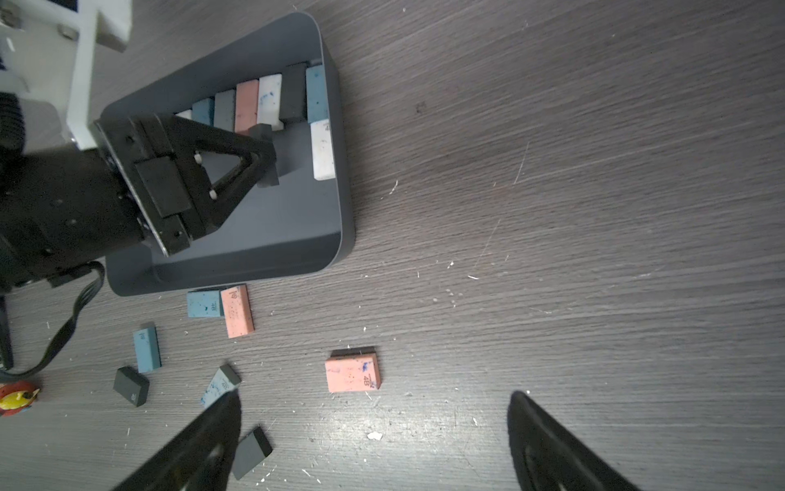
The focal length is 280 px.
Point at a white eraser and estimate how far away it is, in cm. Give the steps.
Location: (320, 128)
Edges: (320, 120), (325, 179)
Size in pixels = sqrt((325 - 320)^2 + (179 - 120)^2) = 59 px
True size ≈ 4.8 cm
Depth = focal length * true size / size in pixels = 280 * 4.8 / 59 = 22.8 cm
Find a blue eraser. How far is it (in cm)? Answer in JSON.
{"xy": [145, 340], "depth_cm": 31.7}
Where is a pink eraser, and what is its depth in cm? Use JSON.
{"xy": [353, 372], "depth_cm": 22.6}
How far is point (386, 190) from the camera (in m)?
0.227
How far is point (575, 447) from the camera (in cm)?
6.6
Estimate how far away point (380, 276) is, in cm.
22.9
